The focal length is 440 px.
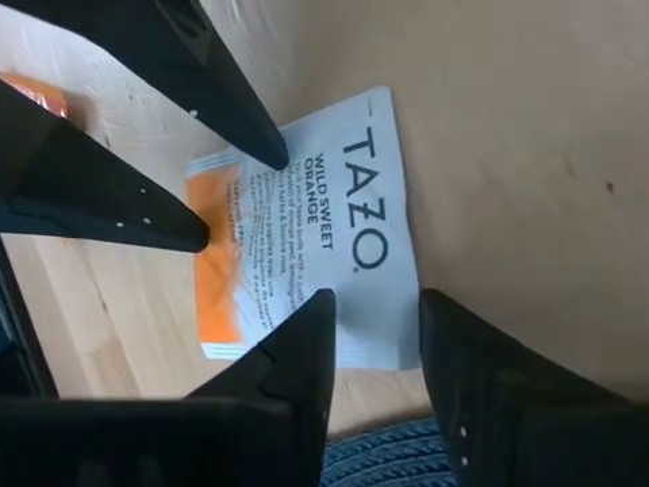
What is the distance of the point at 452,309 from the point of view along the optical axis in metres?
0.09

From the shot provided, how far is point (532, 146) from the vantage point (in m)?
0.07

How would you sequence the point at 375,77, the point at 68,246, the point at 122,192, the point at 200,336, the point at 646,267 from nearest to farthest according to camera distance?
the point at 646,267
the point at 375,77
the point at 122,192
the point at 200,336
the point at 68,246

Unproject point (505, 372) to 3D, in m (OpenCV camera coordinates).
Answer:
(0.028, 0.020, 0.066)

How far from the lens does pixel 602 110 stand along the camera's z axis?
0.07 metres

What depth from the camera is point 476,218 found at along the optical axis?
8.3 centimetres

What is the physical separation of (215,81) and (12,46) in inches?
5.64

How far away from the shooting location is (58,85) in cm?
16.6

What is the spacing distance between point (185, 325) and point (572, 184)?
11.9 cm

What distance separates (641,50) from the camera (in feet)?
0.21

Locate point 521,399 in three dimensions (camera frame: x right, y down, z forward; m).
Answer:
(0.028, 0.022, 0.061)

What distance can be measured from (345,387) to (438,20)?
8.5 centimetres

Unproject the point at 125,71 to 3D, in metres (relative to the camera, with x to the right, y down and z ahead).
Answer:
(-0.063, -0.055, 0.141)

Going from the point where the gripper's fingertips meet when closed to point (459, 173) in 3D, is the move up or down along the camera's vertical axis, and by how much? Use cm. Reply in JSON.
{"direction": "up", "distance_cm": 3.1}

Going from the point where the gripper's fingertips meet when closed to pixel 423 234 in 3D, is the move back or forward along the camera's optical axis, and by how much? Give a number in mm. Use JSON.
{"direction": "back", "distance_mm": 19}

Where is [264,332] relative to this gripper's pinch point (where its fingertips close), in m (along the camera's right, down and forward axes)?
(-0.032, 0.007, 0.015)

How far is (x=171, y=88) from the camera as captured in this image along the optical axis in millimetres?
92

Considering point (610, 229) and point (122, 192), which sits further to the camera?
point (122, 192)

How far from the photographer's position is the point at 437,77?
8.1cm

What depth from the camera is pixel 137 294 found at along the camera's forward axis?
15.8cm

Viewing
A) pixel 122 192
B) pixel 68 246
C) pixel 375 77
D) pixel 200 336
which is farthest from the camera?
pixel 68 246

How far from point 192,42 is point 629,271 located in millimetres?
90

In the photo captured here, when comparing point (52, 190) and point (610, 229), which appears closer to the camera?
point (610, 229)

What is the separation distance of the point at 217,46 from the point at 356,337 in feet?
0.24

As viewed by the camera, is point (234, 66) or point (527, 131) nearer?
point (527, 131)

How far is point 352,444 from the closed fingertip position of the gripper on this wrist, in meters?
0.03

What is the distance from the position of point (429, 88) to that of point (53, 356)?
212mm
